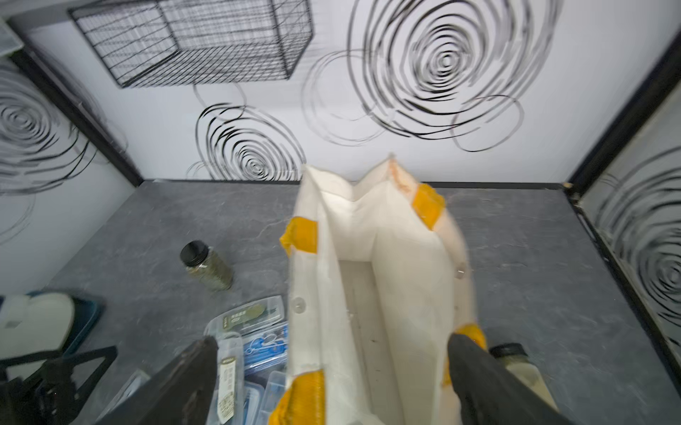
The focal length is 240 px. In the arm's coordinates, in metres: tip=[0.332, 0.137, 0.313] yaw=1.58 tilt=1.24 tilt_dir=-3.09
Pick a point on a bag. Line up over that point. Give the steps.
Bag: pixel (381, 297)
Spot straight below the gripper: (357, 406)
Offset right in the image ~ 0.042 m
Offset up in the image ~ 0.150 m
Image right, in the arm's axes = (cos(yaw), sin(yaw)) = (cos(1.58), sin(1.58)) = (-0.009, 1.000)
Image up, in the arm's axes = (-sin(yaw), cos(yaw)) = (-1.000, -0.009)
Move = offset right * image right + offset up * image up = 0.042 * (-0.009, 1.000) + 0.150 * (-1.000, -0.009) = (-0.150, 0.041) m
New position = tip + move = (0.332, 0.137) + (-0.150, 0.041) = (0.182, 0.178) m
Distance to move = sqrt((-0.150)**2 + 0.041**2) = 0.156 m
Lined up to begin with (within 0.02 m)? 0.156 >= 0.02, so no
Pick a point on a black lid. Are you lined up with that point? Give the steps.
Black lid: pixel (195, 251)
Spot straight below the gripper: (357, 406)
Offset right in the image ~ -0.260 m
Offset up in the image ~ 0.200 m
Image right, in the arm's axes = (cos(yaw), sin(yaw)) = (cos(1.58), sin(1.58)) = (-0.009, 1.000)
Image up, in the arm's axes = (-sin(yaw), cos(yaw)) = (-1.000, -0.009)
Move = offset right * image right + offset up * image up = -0.260 * (-0.009, 1.000) + 0.200 * (-1.000, -0.009) = (-0.198, -0.262) m
New position = tip + move = (0.332, 0.137) + (-0.198, -0.262) = (0.134, -0.125) m
Distance to move = sqrt((-0.198)**2 + (-0.262)**2) = 0.328 m
Lined up (within 0.02 m)? 0.328 >= 0.02, so no
